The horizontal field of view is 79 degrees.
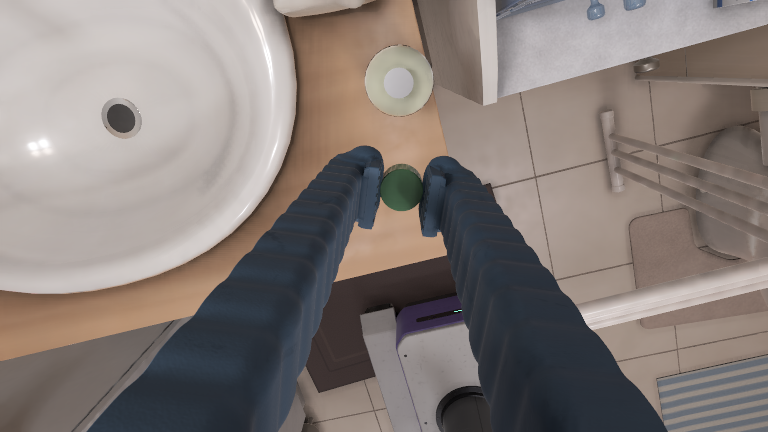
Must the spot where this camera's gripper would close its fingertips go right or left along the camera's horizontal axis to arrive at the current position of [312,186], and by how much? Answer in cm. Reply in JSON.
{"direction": "left", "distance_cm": 4.5}

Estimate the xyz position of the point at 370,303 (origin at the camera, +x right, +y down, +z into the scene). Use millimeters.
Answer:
(-42, 275, 1461)

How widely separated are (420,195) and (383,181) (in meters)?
0.025

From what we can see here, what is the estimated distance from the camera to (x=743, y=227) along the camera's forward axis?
80.4 cm

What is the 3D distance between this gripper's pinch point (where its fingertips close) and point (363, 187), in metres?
0.041

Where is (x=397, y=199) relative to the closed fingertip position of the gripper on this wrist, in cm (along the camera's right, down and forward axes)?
(-0.3, 0.6, -0.2)

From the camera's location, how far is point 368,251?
532 mm

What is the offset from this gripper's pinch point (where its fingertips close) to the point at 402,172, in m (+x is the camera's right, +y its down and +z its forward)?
(0.000, -0.011, -0.007)

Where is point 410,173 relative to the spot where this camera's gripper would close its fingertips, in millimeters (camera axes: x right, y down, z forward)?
(5, -10, -7)

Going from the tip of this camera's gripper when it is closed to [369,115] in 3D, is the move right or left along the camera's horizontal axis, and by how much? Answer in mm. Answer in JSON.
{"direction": "left", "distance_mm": 26}

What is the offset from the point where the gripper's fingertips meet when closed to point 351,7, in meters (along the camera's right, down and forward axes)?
(-0.040, -0.167, 0.109)

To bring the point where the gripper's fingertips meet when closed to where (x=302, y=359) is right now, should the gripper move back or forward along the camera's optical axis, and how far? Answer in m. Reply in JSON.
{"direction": "back", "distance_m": 0.174}

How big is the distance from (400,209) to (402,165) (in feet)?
0.096

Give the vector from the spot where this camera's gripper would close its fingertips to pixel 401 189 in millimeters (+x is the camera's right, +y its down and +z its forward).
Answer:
(0, 0, -4)

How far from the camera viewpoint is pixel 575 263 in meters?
1.401

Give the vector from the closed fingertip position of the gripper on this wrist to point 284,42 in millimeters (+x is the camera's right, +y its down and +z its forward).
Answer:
(-108, -152, 152)

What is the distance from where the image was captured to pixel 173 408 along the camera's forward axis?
7.3 cm

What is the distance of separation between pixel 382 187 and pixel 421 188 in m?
0.025

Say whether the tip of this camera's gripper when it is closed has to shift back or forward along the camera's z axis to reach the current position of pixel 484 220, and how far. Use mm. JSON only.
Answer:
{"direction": "back", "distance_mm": 104}

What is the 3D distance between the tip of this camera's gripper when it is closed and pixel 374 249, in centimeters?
23.6
